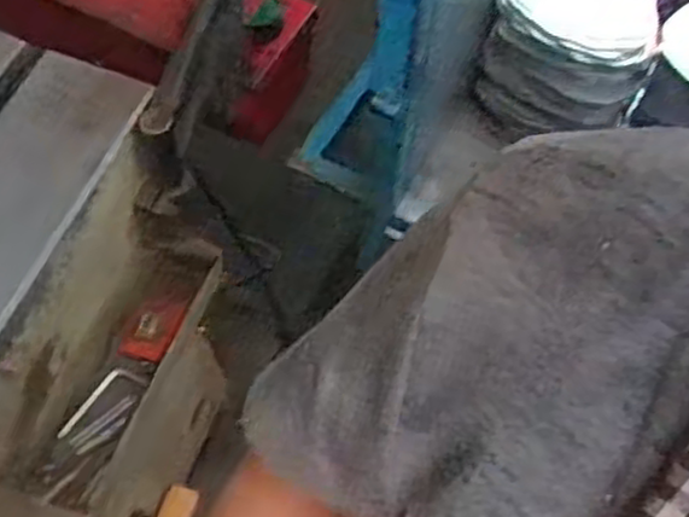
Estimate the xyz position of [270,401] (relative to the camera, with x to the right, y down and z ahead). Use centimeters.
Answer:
(-3.2, 6.1, 38.4)

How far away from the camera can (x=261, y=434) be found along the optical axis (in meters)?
0.39

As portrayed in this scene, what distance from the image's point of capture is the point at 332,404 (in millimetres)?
338

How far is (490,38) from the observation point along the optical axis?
97.1cm

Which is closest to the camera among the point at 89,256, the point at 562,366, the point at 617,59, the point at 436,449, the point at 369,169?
the point at 562,366

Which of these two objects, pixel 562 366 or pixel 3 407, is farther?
pixel 3 407

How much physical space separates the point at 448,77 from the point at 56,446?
0.59m

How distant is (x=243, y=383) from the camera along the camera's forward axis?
64.53 inches

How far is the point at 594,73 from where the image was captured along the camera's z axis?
0.96 metres

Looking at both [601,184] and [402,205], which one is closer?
[601,184]

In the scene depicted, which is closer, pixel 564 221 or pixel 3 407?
pixel 564 221

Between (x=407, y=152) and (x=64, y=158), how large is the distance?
1.386ft

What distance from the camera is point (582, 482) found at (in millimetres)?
241

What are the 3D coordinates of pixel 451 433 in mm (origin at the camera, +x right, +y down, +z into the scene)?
(31, 51, 264)

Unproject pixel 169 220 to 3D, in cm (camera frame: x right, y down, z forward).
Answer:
(-16.1, -3.5, 81.9)

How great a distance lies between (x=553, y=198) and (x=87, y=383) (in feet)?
2.28

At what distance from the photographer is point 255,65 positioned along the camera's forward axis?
115.2 centimetres

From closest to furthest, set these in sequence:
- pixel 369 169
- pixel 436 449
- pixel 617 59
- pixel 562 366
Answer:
1. pixel 562 366
2. pixel 436 449
3. pixel 617 59
4. pixel 369 169

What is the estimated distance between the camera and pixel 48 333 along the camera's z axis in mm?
728

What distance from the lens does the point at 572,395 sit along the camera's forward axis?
238 mm

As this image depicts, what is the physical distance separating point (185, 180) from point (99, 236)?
0.11 meters

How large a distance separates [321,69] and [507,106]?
282 mm

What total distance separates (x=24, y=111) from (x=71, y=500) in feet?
1.16
